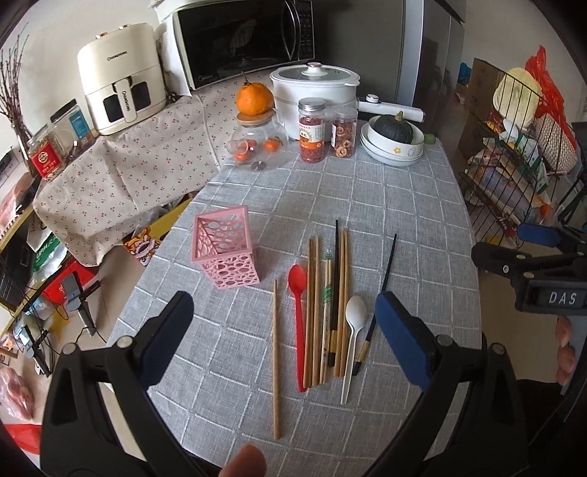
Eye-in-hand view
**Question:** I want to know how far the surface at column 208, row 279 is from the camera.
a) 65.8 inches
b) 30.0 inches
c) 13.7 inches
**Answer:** c) 13.7 inches

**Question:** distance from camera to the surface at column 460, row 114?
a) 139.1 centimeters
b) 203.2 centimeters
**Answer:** a) 139.1 centimeters

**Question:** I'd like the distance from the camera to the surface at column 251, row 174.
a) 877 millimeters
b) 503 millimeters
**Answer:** b) 503 millimeters

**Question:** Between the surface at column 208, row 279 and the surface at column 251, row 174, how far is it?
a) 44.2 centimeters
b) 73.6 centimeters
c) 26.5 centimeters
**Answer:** c) 26.5 centimeters

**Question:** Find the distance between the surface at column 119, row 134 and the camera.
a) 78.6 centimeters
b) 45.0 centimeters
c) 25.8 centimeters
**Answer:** b) 45.0 centimeters

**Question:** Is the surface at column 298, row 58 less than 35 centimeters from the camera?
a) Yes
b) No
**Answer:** b) No

